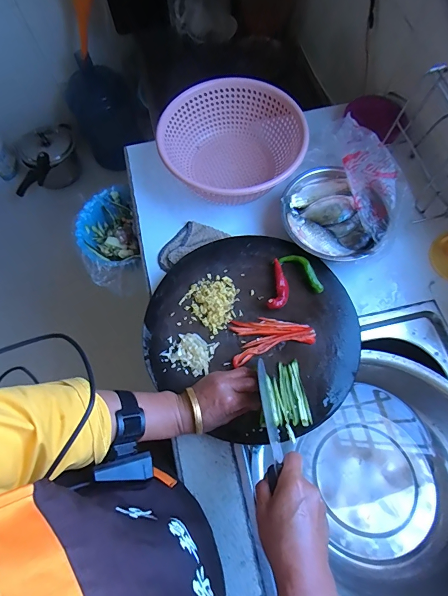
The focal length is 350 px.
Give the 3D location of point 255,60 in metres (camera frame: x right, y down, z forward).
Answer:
(0.093, -0.708, 1.030)

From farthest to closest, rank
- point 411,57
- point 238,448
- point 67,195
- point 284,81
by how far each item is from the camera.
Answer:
point 67,195, point 284,81, point 411,57, point 238,448

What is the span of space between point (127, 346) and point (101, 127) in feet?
3.679

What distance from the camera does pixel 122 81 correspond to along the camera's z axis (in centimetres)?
131.8

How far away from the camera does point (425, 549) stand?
513mm

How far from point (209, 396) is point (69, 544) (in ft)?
0.829

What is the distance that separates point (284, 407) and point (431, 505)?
0.297m

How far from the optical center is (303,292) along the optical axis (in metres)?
0.573

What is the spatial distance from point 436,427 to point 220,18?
4.120ft

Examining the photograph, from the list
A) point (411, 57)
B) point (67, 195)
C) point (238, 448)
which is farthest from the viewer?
point (67, 195)

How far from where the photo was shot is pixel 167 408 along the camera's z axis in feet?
1.484

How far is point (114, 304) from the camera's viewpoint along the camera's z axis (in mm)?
1903

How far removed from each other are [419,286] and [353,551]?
17.11 inches

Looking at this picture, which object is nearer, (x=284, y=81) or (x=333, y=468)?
(x=333, y=468)

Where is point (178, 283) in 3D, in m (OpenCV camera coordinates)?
(-0.076, -0.023, 0.571)

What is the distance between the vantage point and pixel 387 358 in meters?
0.592

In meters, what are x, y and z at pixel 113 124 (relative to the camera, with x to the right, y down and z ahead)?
(-0.445, -0.700, 1.396)

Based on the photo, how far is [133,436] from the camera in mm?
413

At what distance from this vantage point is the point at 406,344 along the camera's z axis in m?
0.597

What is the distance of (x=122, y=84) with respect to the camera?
1.320 meters

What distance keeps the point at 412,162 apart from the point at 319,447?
1.935 feet

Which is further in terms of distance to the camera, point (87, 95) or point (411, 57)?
point (87, 95)
